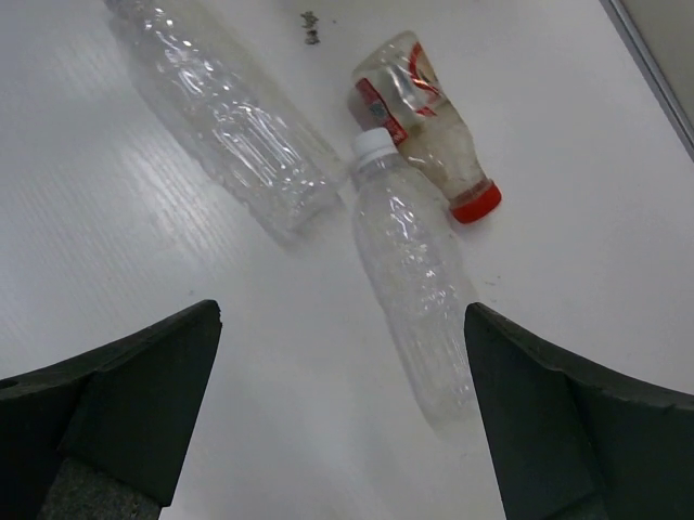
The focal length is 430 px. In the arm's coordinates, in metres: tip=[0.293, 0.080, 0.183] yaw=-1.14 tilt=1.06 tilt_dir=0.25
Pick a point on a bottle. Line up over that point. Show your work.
Bottle: pixel (396, 80)
Going straight down, the gripper lands at: (278, 317)
Gap right in the picture: about 0.070 m
Gap up in the picture: about 0.167 m
Picture right, in the arm's axes = (cos(yaw), sin(yaw)) = (cos(-1.14), sin(-1.14)) = (0.418, -0.909)
Picture up, in the arm's axes = (-sin(yaw), cos(yaw)) = (0.909, 0.418)
Move = gap right * picture right + gap up * picture up = 0.070 * (0.418, -0.909) + 0.167 * (0.909, 0.418) = (0.181, 0.006) m
New position = tip + move = (0.293, 0.080) + (0.181, 0.006) = (0.474, 0.086) m
Length of the move = sqrt(0.181^2 + 0.006^2) = 0.181 m
Lined up before moving (within 0.02 m)? 0.181 >= 0.02, so no
